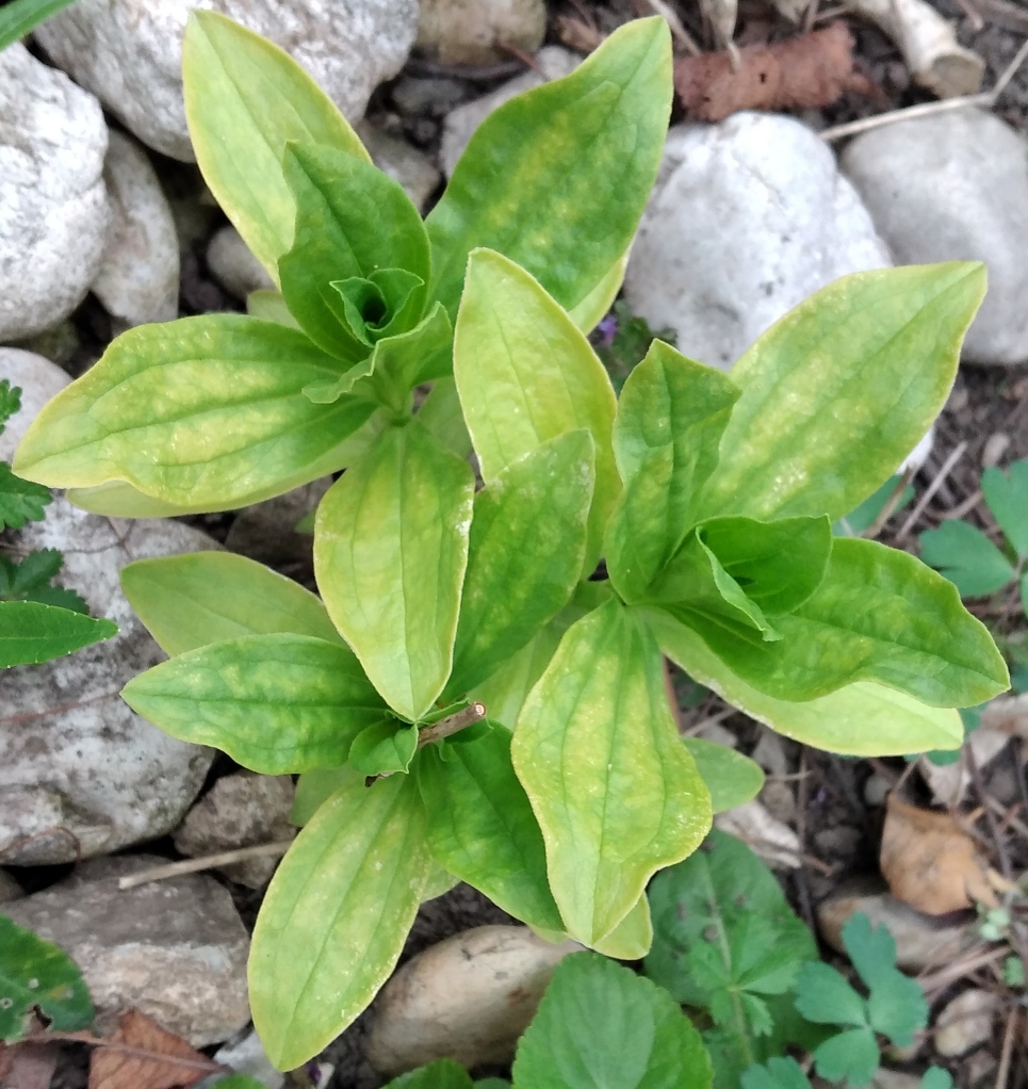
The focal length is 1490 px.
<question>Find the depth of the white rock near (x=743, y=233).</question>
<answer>0.381 m</answer>
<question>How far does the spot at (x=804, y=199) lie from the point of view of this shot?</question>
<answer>0.384 m</answer>
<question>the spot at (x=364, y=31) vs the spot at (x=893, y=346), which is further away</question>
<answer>the spot at (x=364, y=31)</answer>
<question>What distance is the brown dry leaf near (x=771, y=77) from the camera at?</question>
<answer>0.400 m</answer>
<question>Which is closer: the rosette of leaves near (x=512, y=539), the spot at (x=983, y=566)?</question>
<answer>the rosette of leaves near (x=512, y=539)</answer>
